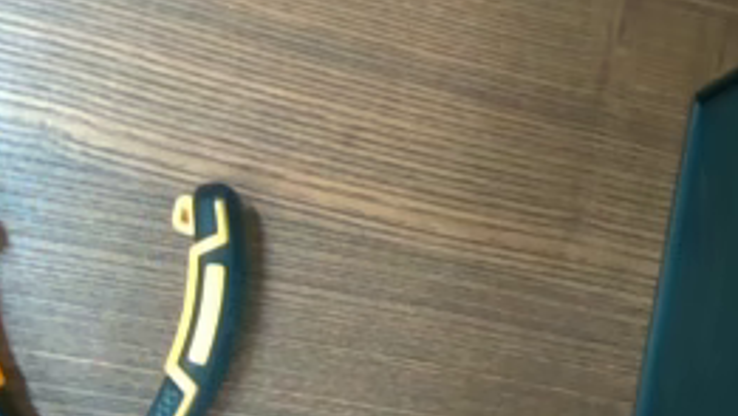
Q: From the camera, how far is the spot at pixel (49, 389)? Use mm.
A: 262 mm.
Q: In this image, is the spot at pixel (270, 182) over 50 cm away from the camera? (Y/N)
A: N.
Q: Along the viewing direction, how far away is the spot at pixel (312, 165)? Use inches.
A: 11.0 in.
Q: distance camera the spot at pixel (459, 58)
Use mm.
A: 292 mm.
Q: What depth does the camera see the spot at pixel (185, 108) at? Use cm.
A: 27.8 cm.
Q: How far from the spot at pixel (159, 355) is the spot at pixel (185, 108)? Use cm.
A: 7.3 cm.
